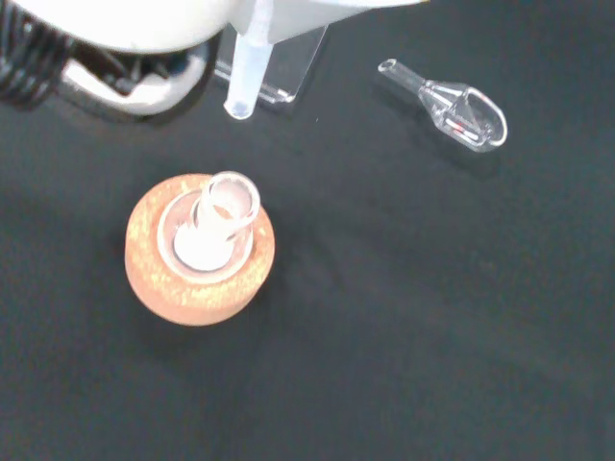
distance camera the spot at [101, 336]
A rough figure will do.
Depth: 308 mm.

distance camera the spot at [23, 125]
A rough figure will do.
Depth: 340 mm.

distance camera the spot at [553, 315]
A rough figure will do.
Depth: 402 mm.

